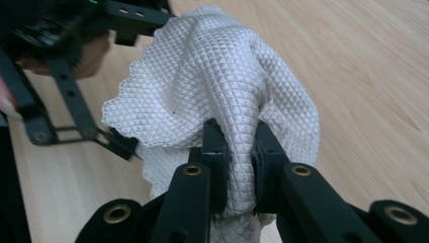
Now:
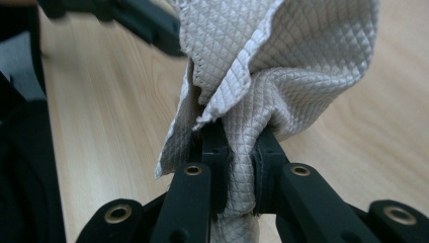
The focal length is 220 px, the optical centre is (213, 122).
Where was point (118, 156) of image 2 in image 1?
[88, 201]
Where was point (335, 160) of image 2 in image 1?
hidden
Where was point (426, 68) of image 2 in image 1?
[343, 133]
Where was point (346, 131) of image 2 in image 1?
hidden
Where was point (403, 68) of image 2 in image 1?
[327, 131]
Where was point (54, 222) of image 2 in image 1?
out of view
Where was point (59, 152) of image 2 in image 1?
[27, 195]
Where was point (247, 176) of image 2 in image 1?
moved
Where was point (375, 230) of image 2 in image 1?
on the gripper
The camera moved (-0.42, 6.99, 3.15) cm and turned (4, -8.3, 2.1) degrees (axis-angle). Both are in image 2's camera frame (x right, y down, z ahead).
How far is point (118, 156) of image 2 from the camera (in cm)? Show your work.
Same point in image 1: (88, 201)
Lens distortion: small
Corrected for the turn = (88, 201) rotated by (-4, 8.3, -2.1) degrees = (128, 217)
Shift in y = 217 - 156 = 61 px
Pixels from centre = 217 - 122 = 95 px
Depth = (focal length * move down - pixels from centre * move ahead) / shift = (220 * 6.99 - 95 * 3.15) / 61 = (1537.8 - 299.25) / 61 = 1238.55 / 61 = 20.3 cm
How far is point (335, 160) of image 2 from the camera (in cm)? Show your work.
Same point in image 1: hidden, so can't triangulate
Depth: about 16.8 cm
